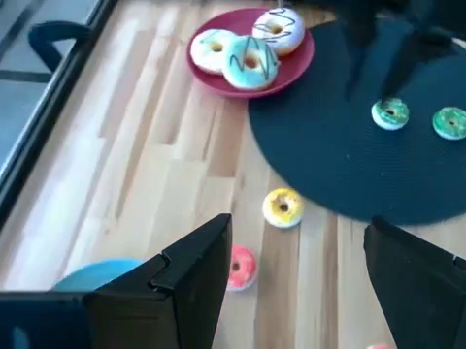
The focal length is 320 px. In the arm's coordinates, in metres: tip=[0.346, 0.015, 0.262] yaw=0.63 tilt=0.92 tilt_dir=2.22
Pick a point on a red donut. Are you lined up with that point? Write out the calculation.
Red donut: at (244, 266)
Spot straight below the gripper: (292, 329)
Error right in the picture ~ -0.052 m
Error up in the picture ~ 0.060 m
Picture right, in the arm's axes = (cos(yaw), sin(yaw)) = (cos(0.63), sin(0.63)) = (0.808, 0.589)
Picture up, in the arm's axes = (-sin(yaw), cos(yaw)) = (-0.589, 0.808)
Move = error right * picture right + error up * picture up = -0.052 * (0.808, 0.589) + 0.060 * (-0.589, 0.808) = (-0.077, 0.018) m
New position = tip + move = (0.346, 0.015) + (-0.077, 0.018) = (0.269, 0.033) m
Distance to move = sqrt((-0.077)**2 + 0.018**2) = 0.079 m
Lined up (within 0.02 m)? 0.079 >= 0.02, so no
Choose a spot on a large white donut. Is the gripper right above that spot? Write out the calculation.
Large white donut: at (251, 63)
Spot straight below the gripper: (292, 329)
Error right in the picture ~ -0.051 m
Error up in the picture ~ 0.336 m
Picture right, in the arm's axes = (cos(yaw), sin(yaw)) = (cos(0.63), sin(0.63)) = (0.808, 0.589)
Picture up, in the arm's axes = (-sin(yaw), cos(yaw)) = (-0.589, 0.808)
Move = error right * picture right + error up * picture up = -0.051 * (0.808, 0.589) + 0.336 * (-0.589, 0.808) = (-0.239, 0.241) m
New position = tip + move = (0.346, 0.015) + (-0.239, 0.241) = (0.107, 0.256) m
Distance to move = sqrt((-0.239)**2 + 0.241**2) = 0.339 m
Lined up (within 0.02 m)? 0.339 >= 0.02, so no
